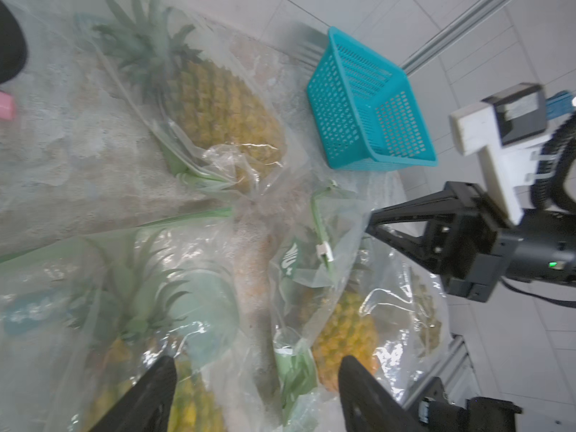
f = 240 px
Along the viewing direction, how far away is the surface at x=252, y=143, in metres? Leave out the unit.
0.259
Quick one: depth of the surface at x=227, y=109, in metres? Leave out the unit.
0.256
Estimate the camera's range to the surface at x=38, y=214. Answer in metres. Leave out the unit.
0.194
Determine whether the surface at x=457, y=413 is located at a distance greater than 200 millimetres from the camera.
Yes.
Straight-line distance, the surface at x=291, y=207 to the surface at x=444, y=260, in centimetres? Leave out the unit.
23.1
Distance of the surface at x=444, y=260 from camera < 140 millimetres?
No.
